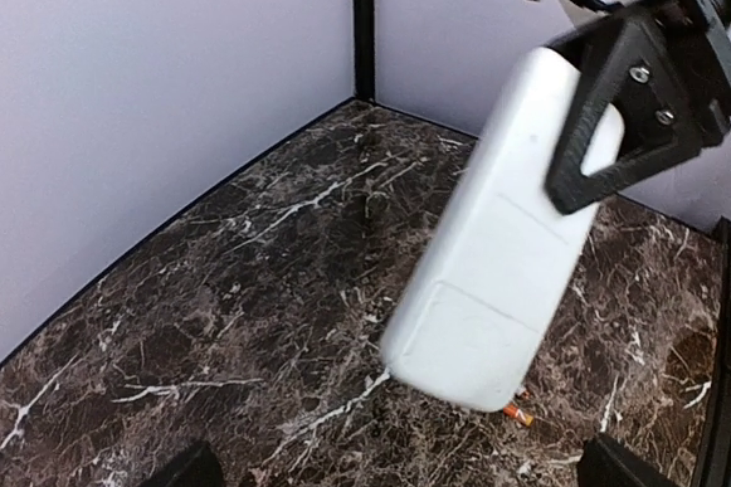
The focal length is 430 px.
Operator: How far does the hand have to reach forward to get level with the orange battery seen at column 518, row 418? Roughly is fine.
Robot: Around 0.20 metres forward.
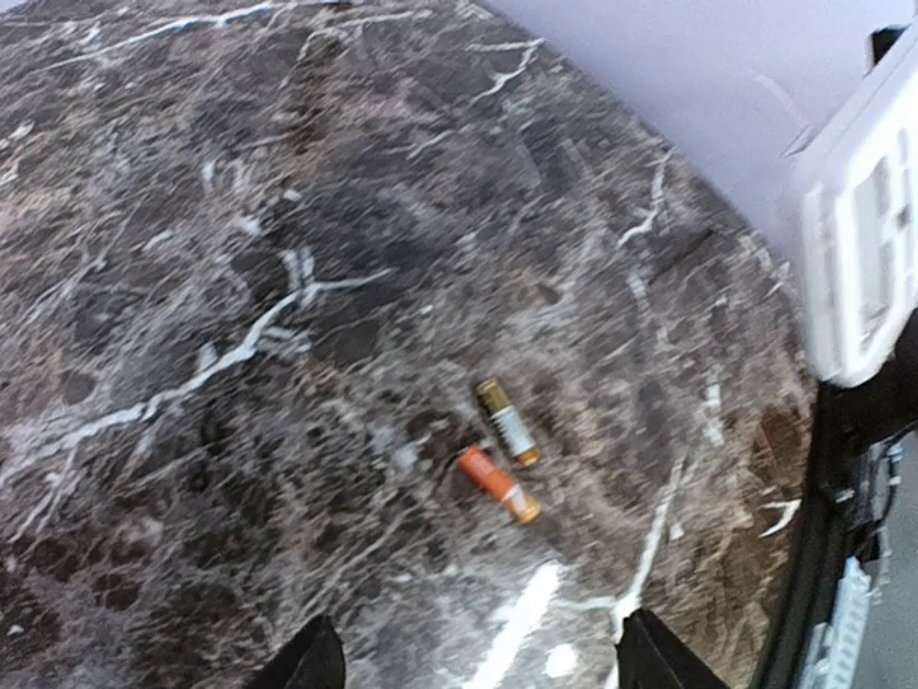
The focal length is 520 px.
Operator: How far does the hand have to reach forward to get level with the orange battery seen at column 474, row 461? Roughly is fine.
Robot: Around 0.12 metres forward.
